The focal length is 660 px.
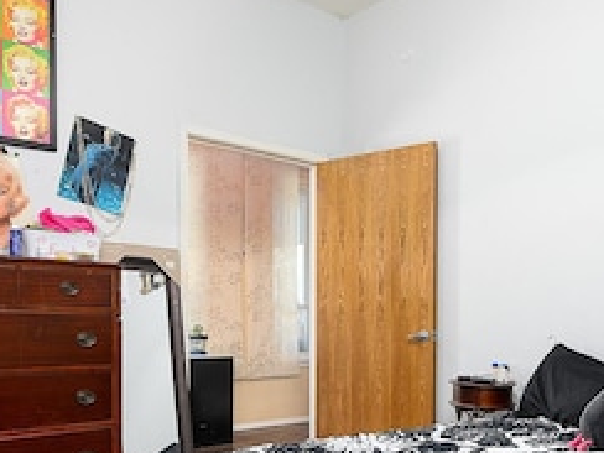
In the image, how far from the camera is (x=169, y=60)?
4.03 m

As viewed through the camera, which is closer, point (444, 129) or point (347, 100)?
point (444, 129)

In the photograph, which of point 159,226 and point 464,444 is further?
point 159,226

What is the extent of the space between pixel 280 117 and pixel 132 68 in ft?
3.06

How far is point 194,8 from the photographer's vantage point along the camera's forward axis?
415cm

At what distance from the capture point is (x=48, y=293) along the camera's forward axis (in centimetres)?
303

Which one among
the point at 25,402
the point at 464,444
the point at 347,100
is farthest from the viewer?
the point at 347,100

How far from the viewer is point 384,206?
13.1 feet

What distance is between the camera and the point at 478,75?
3741mm

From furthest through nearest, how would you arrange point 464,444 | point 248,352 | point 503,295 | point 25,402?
point 248,352 > point 503,295 > point 25,402 > point 464,444

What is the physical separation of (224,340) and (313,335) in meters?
1.48

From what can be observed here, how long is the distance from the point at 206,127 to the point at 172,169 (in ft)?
1.14

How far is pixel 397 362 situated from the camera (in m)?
3.78

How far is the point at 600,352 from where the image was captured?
2.87 meters

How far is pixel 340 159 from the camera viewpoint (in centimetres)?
433

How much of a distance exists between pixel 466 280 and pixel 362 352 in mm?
817

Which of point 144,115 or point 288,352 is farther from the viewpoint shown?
point 288,352

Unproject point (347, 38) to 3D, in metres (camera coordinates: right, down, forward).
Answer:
(0.36, -1.23, 4.77)

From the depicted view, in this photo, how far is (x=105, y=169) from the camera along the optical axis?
371 cm

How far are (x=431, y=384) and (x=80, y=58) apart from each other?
8.07ft

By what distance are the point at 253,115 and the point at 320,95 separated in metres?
0.56

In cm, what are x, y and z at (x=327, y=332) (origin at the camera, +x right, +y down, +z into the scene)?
(19, 70, 426)

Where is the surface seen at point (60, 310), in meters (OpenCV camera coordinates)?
(-0.99, 0.39, 3.05)
